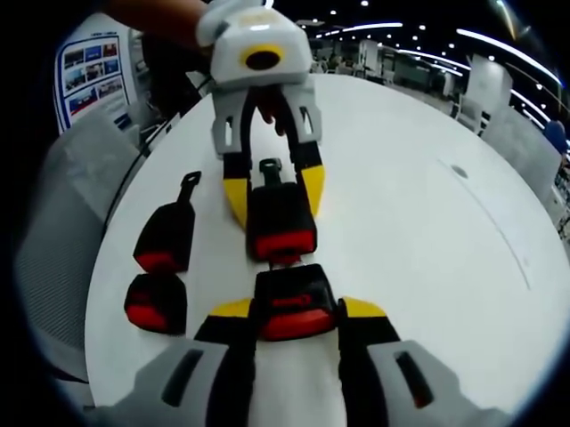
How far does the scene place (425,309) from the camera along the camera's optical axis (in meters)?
0.110

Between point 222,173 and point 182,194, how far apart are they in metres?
0.061

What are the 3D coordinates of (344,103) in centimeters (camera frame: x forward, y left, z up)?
(47.1, -15.8, 34.2)

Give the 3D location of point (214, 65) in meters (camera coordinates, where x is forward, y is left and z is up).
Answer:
(0.097, 0.058, 0.114)

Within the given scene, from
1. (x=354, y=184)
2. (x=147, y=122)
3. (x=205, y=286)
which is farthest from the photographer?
(x=147, y=122)

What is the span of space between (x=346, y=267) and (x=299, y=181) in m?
0.082

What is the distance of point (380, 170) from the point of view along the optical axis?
23.1 centimetres

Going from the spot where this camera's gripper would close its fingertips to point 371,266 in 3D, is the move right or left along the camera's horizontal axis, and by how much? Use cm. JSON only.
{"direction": "right", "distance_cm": 6.2}

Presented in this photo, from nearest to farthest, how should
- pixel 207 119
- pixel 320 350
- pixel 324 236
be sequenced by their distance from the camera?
pixel 320 350, pixel 324 236, pixel 207 119

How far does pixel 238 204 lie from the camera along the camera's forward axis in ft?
0.505

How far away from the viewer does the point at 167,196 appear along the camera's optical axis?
21.3 centimetres

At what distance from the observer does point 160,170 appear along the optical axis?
263mm

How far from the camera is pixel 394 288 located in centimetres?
12.7

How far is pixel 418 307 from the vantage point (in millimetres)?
113

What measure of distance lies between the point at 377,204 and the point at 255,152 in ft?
0.615

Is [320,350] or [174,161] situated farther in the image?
[174,161]

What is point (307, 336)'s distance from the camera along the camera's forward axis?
9.4 cm

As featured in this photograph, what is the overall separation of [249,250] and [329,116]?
359 millimetres

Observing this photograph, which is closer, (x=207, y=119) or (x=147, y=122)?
(x=207, y=119)

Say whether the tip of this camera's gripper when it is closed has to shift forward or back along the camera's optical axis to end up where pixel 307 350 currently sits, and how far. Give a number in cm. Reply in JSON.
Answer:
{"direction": "back", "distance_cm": 2.3}

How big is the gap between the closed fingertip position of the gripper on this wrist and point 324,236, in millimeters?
65

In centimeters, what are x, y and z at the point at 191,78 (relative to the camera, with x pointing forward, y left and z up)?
(72.9, 55.9, 78.7)

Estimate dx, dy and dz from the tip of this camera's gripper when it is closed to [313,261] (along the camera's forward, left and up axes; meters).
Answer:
(0.023, -0.014, 0.027)

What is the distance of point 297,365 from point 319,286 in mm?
57

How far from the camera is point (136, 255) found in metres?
0.117

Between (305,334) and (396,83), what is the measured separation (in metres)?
6.516

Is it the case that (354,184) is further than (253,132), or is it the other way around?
(253,132)
